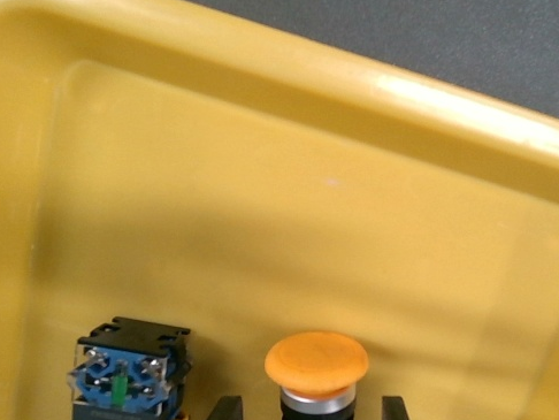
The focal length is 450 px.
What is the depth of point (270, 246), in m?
0.18
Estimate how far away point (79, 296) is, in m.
0.19
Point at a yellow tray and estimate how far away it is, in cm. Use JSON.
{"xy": [175, 162], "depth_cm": 17.2}
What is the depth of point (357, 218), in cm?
17.5
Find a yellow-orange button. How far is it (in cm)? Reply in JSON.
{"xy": [311, 364], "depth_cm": 16.0}
